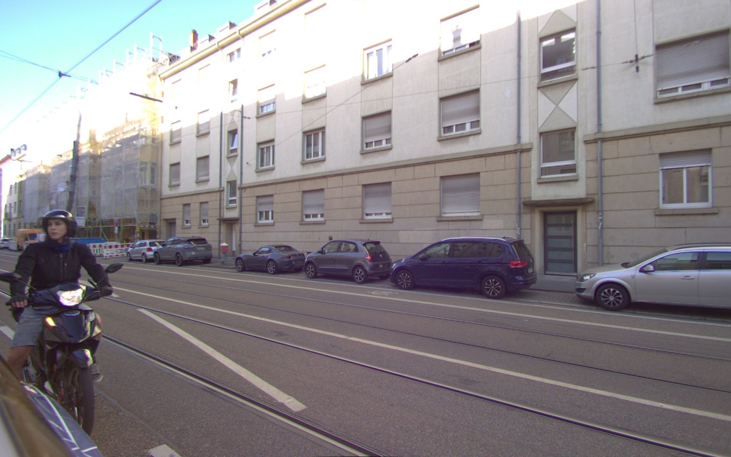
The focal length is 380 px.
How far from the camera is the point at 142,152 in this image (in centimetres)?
3189

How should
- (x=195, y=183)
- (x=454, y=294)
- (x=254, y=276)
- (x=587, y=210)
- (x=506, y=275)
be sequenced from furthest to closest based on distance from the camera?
(x=195, y=183) > (x=254, y=276) > (x=587, y=210) > (x=454, y=294) > (x=506, y=275)

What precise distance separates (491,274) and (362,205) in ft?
28.9

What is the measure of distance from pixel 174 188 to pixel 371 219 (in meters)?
19.3

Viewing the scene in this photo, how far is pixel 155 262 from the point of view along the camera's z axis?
22998mm

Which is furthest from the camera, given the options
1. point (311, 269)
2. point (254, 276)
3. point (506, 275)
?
point (254, 276)

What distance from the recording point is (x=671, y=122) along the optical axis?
11.0m

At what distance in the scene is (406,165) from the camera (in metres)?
16.6

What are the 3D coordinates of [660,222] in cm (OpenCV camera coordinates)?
(889, -15, 1122)

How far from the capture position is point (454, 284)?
10937 mm

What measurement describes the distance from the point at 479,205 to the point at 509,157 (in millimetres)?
2057

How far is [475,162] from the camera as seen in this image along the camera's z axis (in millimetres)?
14758

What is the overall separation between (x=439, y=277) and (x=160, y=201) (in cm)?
2770

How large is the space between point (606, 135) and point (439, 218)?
625 cm

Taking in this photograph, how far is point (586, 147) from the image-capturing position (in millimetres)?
12454

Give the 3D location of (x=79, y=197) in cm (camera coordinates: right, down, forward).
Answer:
(-2815, -292, 3810)

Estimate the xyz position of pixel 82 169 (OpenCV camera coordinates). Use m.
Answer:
(-27.63, -5.57, 37.80)

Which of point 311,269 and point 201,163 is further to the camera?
point 201,163

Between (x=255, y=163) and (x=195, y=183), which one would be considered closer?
(x=255, y=163)

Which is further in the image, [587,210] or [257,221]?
[257,221]

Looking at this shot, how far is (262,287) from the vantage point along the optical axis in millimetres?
11671

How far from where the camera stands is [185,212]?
28984mm

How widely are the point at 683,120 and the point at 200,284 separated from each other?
15348 mm
